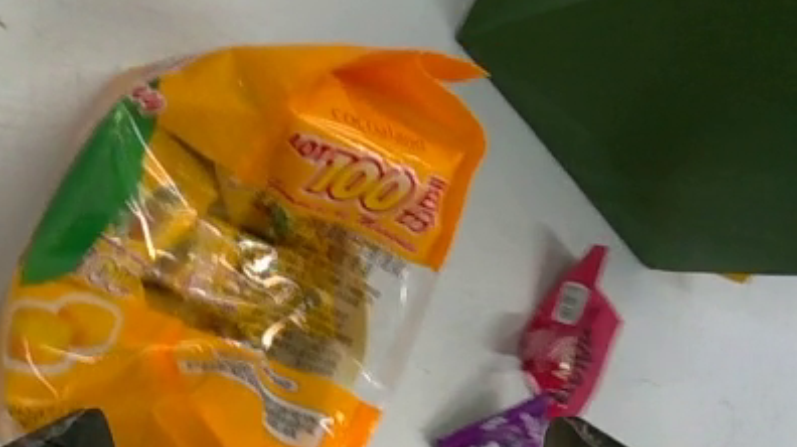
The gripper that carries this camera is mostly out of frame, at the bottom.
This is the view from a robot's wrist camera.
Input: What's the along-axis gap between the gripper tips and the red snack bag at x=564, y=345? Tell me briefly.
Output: Approx. 19.2 cm.
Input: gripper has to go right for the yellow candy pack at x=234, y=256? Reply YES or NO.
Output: NO
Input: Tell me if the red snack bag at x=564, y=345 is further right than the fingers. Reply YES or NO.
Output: YES
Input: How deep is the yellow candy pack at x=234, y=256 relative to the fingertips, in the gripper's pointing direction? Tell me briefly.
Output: 8.3 cm or so.
